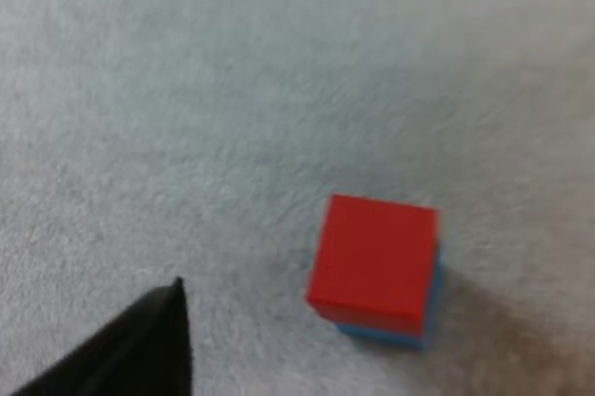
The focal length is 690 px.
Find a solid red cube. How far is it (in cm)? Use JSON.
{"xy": [378, 245], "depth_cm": 23.8}
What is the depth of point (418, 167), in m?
0.331
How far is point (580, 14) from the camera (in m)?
0.353
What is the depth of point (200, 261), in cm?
32.7
